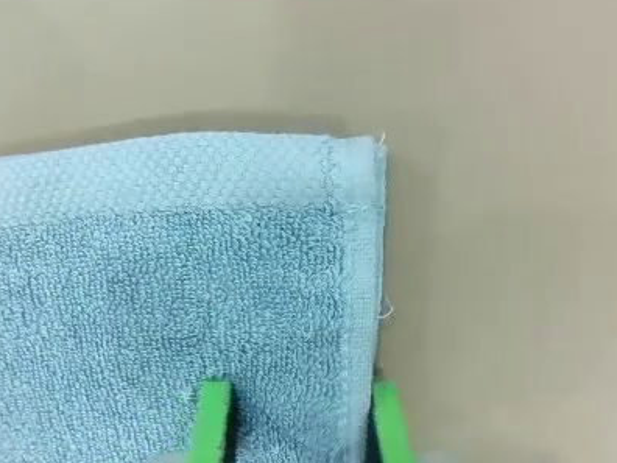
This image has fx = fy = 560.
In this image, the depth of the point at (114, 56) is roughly 14 cm.
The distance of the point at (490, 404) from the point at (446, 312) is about 3 cm.
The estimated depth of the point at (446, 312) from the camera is 15 cm.
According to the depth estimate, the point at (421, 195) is 14 cm from the camera.
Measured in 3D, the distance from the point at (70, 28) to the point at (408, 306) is 12 cm.
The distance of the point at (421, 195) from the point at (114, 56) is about 9 cm.
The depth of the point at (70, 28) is 14 cm.
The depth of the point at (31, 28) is 14 cm.
